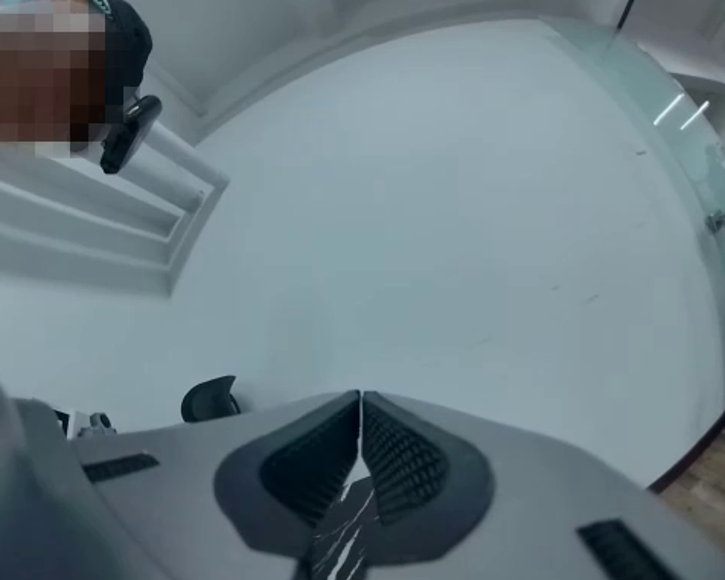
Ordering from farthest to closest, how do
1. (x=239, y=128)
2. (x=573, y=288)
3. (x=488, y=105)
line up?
(x=239, y=128)
(x=488, y=105)
(x=573, y=288)

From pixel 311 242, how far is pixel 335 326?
12.35 inches

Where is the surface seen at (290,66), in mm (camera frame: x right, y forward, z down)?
(-536, 1208, -1630)

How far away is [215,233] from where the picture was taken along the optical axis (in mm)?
952

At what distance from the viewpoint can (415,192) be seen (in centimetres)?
73.6

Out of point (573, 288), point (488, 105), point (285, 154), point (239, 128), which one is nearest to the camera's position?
point (573, 288)

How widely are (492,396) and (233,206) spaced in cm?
125.8

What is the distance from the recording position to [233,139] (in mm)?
1024

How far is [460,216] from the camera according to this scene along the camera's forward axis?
689 mm

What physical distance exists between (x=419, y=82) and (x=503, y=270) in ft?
2.93

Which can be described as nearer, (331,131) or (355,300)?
(355,300)

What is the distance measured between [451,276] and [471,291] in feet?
0.25

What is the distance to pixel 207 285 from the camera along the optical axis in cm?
92.4

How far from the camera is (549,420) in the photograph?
1.785 feet

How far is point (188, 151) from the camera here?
73.0 cm

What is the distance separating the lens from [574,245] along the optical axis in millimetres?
581

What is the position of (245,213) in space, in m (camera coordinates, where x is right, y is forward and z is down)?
(-0.515, 0.915, -0.331)

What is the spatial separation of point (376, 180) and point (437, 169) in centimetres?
22.2

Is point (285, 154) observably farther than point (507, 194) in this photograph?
Yes

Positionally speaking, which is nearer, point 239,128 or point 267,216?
point 267,216

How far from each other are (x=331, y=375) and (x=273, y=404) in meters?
0.27

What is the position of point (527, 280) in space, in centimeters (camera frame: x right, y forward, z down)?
(50.7, 61.7, -2.3)

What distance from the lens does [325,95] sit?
2.960 ft
